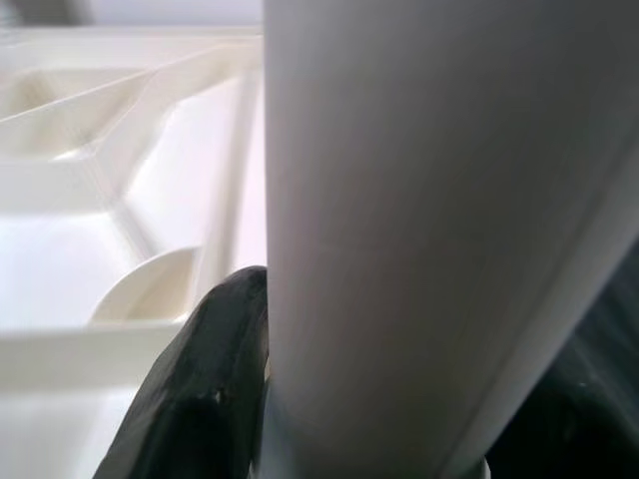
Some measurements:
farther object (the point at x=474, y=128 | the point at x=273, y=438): The point at x=273, y=438.
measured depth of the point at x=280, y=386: 0.064 m.
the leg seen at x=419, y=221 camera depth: 0.050 m.
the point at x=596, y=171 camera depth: 0.049 m.
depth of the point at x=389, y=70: 0.045 m.
